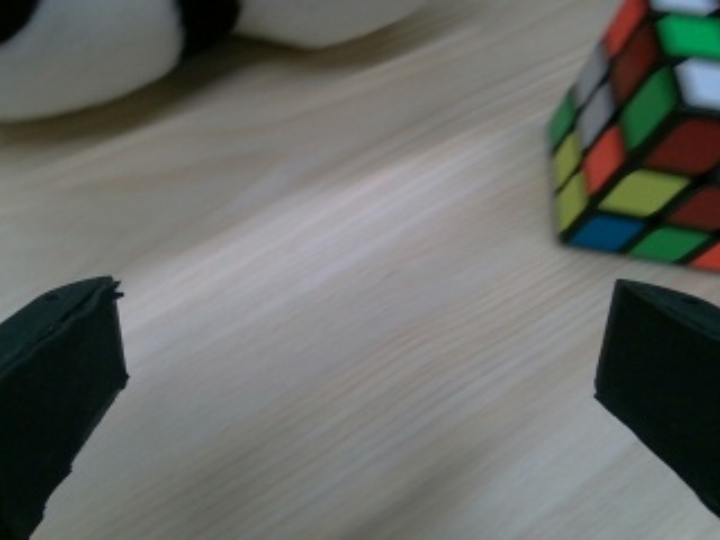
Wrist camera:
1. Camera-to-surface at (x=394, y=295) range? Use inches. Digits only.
5.8
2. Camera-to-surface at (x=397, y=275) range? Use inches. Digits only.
5.9
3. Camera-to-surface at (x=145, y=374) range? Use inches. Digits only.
5.0
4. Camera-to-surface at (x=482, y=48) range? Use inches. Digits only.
8.3
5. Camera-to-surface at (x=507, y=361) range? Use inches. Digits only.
5.5
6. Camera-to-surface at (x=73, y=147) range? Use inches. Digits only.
6.3
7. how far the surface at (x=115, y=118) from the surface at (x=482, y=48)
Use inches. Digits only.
5.9
